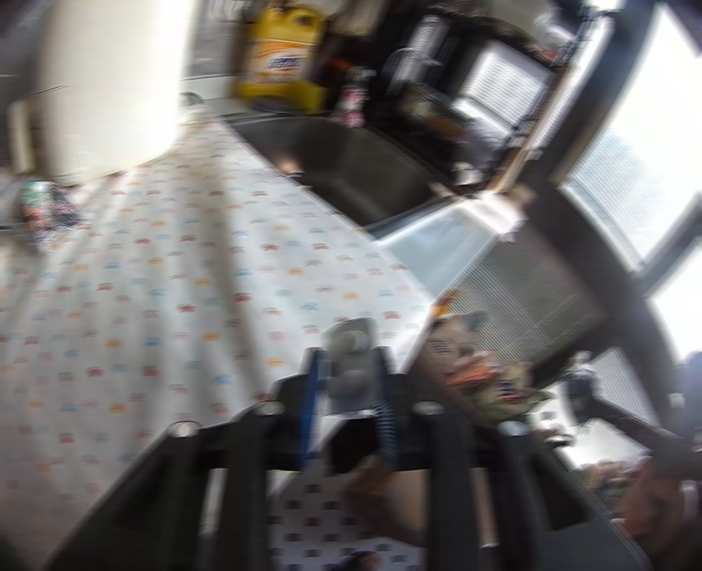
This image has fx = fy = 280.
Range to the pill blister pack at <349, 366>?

0.116 m.

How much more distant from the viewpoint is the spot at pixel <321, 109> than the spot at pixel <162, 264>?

0.318 m.

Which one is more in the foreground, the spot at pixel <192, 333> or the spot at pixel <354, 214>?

The spot at pixel <192, 333>.

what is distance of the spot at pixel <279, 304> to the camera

0.206 m.

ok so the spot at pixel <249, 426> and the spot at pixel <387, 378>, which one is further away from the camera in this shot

The spot at pixel <387, 378>.

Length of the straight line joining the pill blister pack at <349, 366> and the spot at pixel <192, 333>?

0.126 m.

